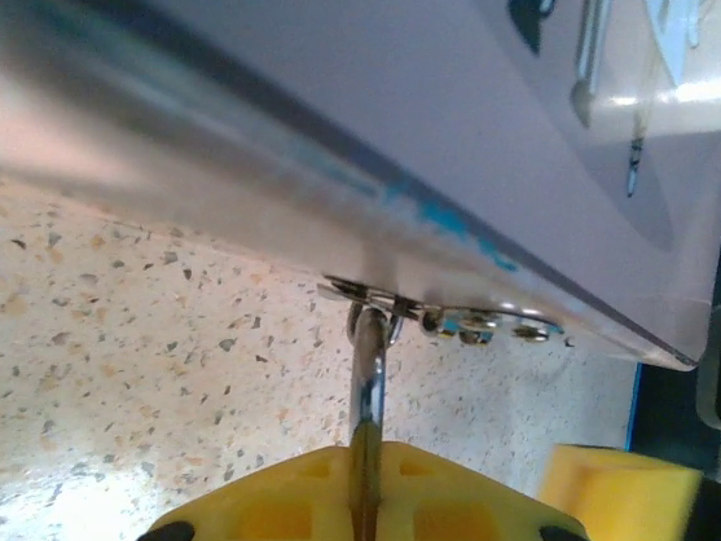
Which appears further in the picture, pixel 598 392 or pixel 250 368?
pixel 598 392

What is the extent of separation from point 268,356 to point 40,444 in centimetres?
5.5

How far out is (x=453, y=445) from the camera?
220mm

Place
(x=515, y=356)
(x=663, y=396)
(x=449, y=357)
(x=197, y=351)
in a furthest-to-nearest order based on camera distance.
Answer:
(x=663, y=396)
(x=515, y=356)
(x=449, y=357)
(x=197, y=351)

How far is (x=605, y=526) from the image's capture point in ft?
0.374

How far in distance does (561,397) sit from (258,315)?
0.862ft

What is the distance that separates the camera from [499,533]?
0.199 feet

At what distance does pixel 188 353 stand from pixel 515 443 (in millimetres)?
217

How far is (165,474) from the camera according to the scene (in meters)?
0.114

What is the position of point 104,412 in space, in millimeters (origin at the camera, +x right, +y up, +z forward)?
(-53, -29, 102)

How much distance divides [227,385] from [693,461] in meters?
0.581

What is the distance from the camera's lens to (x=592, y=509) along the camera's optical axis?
0.111 m

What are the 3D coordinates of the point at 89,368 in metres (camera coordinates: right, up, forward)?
(-0.054, -0.019, 0.099)

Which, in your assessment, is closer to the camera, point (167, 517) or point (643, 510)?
point (167, 517)

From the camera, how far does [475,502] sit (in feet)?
0.223

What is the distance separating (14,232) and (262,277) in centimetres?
5.6

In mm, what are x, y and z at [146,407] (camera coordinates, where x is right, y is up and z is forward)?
(-47, -30, 109)

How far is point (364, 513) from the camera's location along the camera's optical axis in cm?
6.7

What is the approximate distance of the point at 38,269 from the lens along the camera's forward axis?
0.296ft

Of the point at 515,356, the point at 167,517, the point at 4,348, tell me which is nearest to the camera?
the point at 167,517

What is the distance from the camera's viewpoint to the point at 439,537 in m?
0.069

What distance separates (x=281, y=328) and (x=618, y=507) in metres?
0.094

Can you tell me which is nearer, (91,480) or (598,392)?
(91,480)
